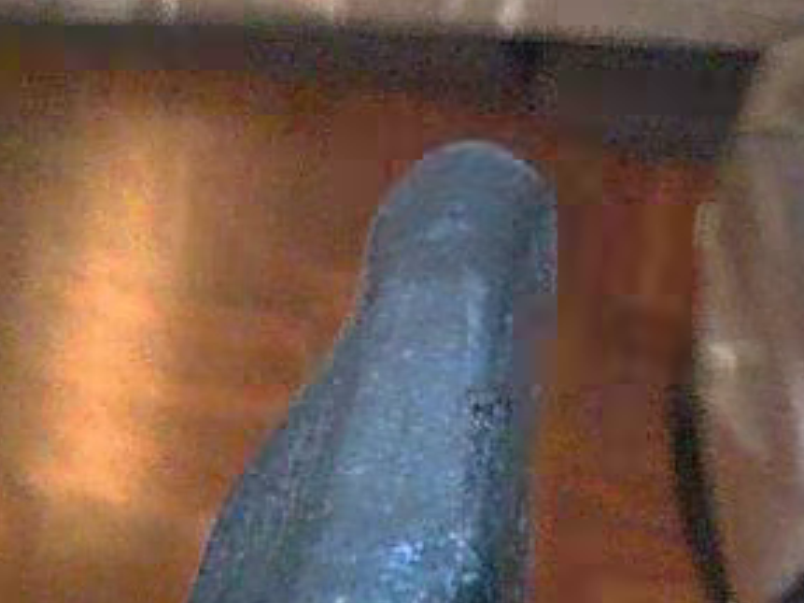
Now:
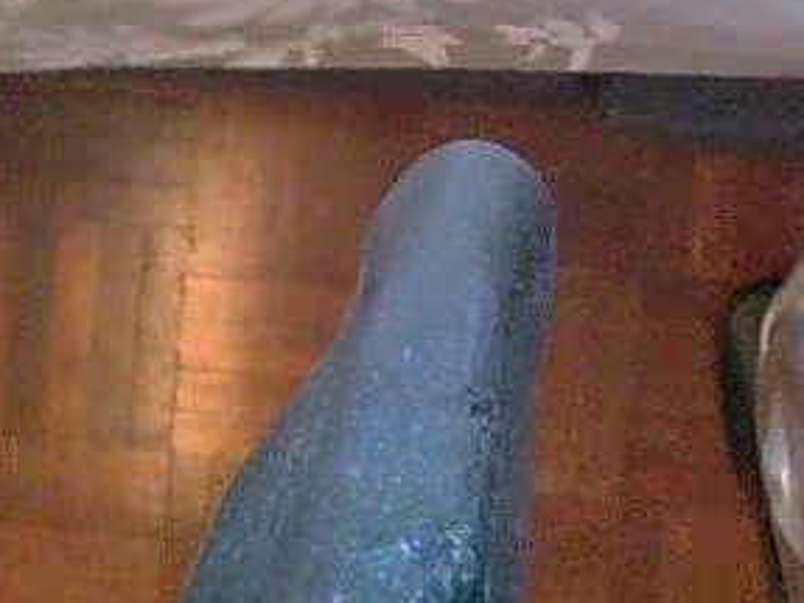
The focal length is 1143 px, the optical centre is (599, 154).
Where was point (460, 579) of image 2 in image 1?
on the gripper
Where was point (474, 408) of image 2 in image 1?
on the gripper
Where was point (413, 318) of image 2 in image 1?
on the gripper
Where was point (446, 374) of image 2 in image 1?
on the gripper
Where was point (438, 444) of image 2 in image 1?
on the gripper
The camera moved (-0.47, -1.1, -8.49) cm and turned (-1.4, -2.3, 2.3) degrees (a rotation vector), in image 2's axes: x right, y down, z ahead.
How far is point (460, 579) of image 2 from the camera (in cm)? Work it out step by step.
Match in image 1: it moves with the camera, so can't triangulate
Estimated depth ≈ 5.6 cm
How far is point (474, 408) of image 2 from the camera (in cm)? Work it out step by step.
Match in image 1: it moves with the camera, so can't triangulate
Estimated depth ≈ 6.4 cm
